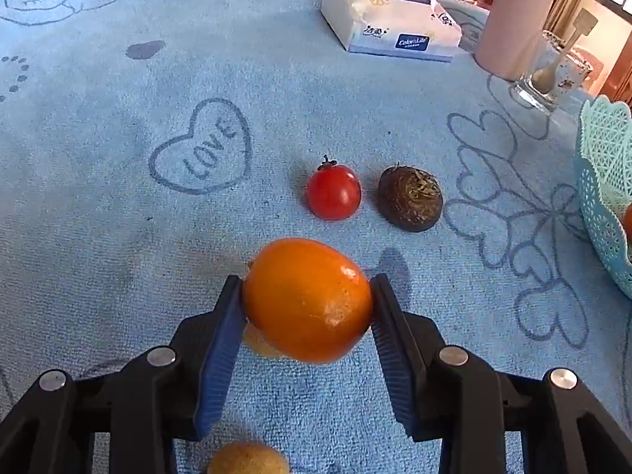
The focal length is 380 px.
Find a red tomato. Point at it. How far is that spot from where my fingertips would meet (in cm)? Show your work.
Where the fingertips would meet: pixel (306, 286), depth ~ 13.1 cm
Red tomato: pixel (333, 186), depth ~ 19.0 cm
Forward = object depth - fingertip depth = 19.0 - 13.1 = 5.9 cm
Right of the fingertips ~ 1.3 cm
Down from the fingertips ~ -3.6 cm
Straight-line distance = sqrt(forward**2 + right**2 + down**2) = sqrt(5.9**2 + 1.3**2 + (-3.6)**2) = 7.0 cm
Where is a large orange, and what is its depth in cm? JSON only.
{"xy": [309, 299], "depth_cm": 10.0}
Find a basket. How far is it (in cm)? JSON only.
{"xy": [622, 164], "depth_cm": 27.3}
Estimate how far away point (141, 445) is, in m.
0.05
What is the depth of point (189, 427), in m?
0.06
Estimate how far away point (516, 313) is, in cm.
17.9
